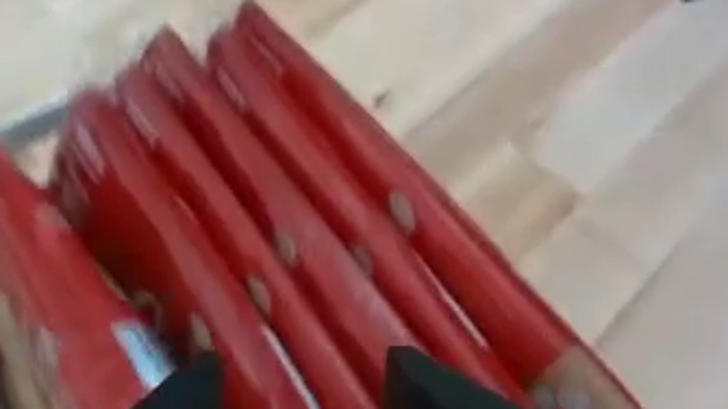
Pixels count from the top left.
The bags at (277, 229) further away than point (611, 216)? No
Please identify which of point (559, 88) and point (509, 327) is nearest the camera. Should be point (509, 327).
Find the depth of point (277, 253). I'd estimate 0.175 m.
